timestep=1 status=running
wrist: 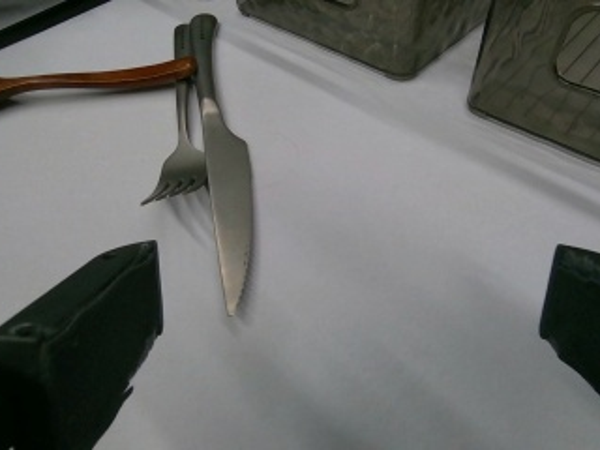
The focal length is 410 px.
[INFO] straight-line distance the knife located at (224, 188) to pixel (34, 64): 19.5 cm.
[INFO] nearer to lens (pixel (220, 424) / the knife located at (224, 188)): Pixel (220, 424).
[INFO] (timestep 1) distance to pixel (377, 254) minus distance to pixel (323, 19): -7.6 cm.
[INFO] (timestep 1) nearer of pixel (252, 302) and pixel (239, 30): Pixel (252, 302).
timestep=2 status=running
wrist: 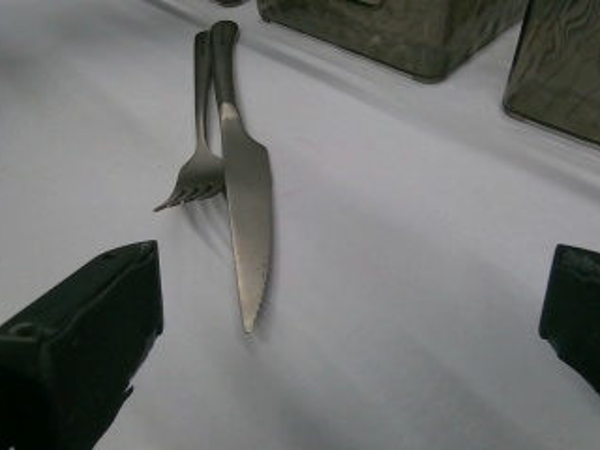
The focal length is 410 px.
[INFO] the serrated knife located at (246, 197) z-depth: 17.2 cm.
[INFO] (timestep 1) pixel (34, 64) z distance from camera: 27.6 cm.
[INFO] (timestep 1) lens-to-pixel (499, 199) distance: 16.9 cm.
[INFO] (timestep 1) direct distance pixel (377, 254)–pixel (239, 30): 19.9 cm.
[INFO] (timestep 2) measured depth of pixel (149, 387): 13.0 cm.
